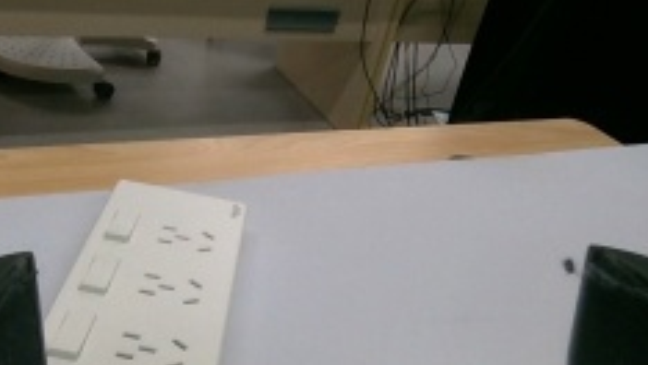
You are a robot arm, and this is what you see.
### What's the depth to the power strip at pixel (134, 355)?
262 millimetres.

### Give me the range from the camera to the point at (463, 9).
1824 millimetres.

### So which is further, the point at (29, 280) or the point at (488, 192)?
The point at (488, 192).

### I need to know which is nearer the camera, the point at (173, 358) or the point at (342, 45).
The point at (173, 358).

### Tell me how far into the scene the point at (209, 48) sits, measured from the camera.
2415 millimetres.

